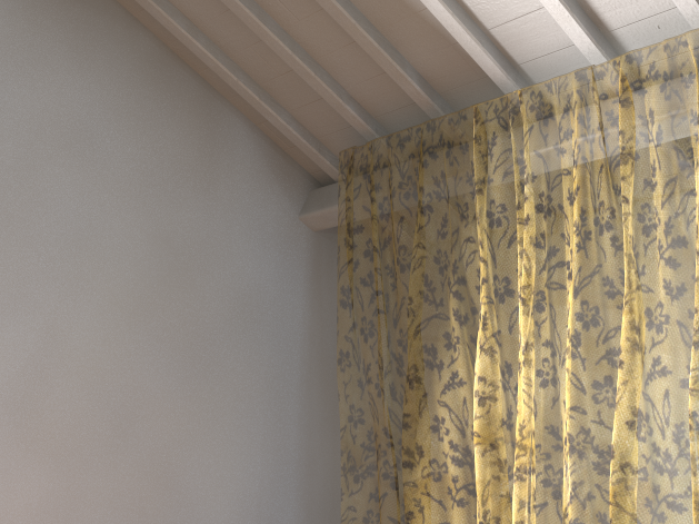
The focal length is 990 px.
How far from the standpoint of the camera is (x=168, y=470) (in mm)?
4512

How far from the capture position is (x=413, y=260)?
22686 millimetres

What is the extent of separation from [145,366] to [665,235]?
8.64m

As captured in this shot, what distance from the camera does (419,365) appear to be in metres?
23.3

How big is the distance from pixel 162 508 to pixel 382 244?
11.5 metres

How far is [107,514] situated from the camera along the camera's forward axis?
428 cm

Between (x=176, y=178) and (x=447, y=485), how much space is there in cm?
1032

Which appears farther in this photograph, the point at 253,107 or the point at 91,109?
the point at 253,107

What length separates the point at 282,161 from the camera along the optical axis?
205 inches

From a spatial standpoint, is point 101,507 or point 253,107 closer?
point 101,507

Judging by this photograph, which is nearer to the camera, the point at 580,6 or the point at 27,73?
the point at 580,6

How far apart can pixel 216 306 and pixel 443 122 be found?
9.51 m

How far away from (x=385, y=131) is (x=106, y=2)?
4.73 feet

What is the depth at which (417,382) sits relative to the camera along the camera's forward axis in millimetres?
24851

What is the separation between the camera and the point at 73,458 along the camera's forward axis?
4219 mm

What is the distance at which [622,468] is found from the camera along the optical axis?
19637mm

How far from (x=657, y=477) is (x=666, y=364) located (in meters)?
1.38

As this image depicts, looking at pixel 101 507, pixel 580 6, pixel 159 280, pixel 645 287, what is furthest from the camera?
pixel 645 287

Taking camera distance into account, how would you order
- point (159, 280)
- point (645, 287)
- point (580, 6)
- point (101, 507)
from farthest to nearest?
point (645, 287)
point (159, 280)
point (101, 507)
point (580, 6)

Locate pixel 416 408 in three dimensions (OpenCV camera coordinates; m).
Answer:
(1.51, 3.33, 22.31)

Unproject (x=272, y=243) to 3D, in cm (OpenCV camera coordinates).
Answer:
(-40, -10, 510)

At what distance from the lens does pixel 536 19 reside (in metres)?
3.82

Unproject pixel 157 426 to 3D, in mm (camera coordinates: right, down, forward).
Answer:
(-885, 757, 4504)
